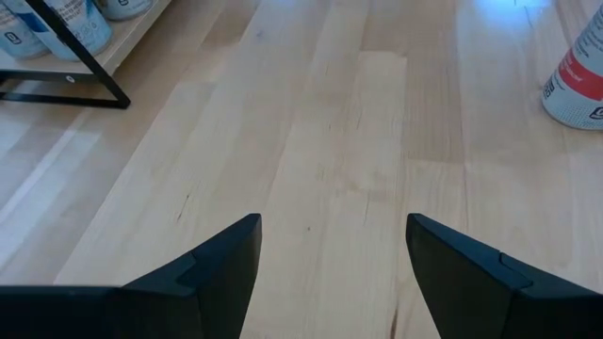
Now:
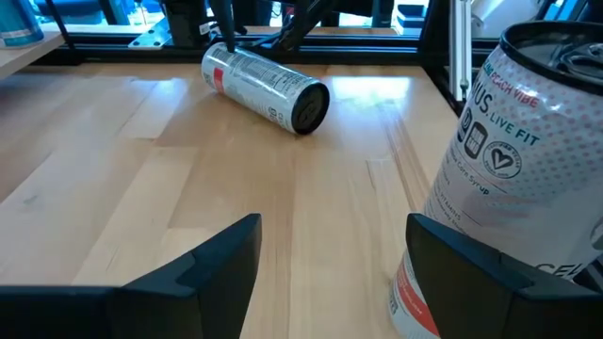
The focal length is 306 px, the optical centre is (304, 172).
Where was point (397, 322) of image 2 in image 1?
[548, 103]
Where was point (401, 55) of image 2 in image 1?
out of view
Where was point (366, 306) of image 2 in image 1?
[521, 99]
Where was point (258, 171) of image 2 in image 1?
[424, 15]
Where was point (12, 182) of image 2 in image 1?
[243, 24]
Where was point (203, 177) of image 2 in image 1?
[379, 19]
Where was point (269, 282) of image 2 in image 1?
[444, 83]
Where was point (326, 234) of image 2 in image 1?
[487, 56]
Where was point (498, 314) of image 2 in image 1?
on the gripper
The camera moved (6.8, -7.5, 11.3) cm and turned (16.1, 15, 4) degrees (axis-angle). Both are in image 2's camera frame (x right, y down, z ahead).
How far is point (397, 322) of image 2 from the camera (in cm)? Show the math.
Same point in image 1: (548, 103)
Lens distortion: small
Corrected for the turn = (548, 103) rotated by (-16.1, -15, -4) degrees = (432, 183)
Shift in y = 183 − 322 = -139 px
Pixels from centre = 183 − 172 = 11 px
Depth = (focal length × move down − pixels from centre × move ahead) ÷ shift = (306 × (-7.5) − 11 × 11.3) ÷ (-139) = (-2295 − 124.3) ÷ (-139) = -2419.3 ÷ (-139) = 17.4 cm
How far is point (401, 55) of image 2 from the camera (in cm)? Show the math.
Same point in image 1: out of view, so can't triangulate
Estimated depth ≈ 44.8 cm
